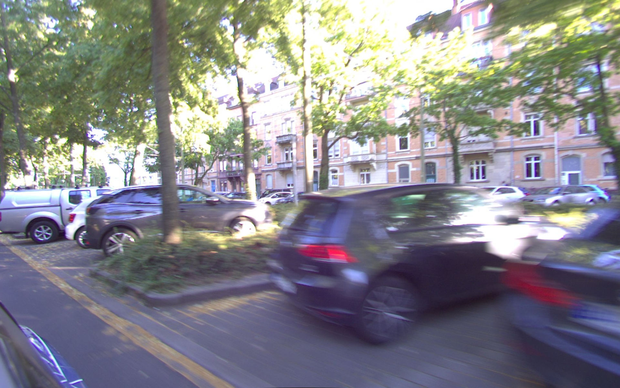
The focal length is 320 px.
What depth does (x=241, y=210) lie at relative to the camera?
7.93m

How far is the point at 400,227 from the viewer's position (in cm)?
302

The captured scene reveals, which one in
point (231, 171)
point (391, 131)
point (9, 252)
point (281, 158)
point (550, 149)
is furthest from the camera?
point (231, 171)

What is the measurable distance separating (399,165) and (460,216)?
3476cm

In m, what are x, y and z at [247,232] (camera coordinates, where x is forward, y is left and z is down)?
(6.98, 1.25, 0.83)

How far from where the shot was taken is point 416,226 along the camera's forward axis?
122 inches

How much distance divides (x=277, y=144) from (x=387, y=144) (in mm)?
16758

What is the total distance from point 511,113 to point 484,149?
3.91 m

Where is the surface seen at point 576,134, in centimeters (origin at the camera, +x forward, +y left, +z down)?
(2691, -2266, -477)

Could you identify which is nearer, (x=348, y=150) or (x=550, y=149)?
(x=550, y=149)

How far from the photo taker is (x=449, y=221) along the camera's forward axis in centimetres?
325

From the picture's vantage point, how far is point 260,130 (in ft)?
167

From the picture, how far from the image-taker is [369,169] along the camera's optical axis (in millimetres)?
39838

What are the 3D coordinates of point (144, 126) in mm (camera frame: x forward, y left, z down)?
(10340, 5170, -2074)

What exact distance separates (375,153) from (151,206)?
110ft

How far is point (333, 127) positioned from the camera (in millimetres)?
27054

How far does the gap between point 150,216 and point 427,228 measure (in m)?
6.19

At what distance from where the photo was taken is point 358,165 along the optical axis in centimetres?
3991

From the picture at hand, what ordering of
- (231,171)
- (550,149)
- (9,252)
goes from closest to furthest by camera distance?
(9,252)
(550,149)
(231,171)

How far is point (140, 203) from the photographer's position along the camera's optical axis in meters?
7.22

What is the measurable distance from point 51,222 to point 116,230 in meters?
5.94

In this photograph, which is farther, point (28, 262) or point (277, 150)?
point (277, 150)

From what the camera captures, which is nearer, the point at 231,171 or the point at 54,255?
the point at 54,255
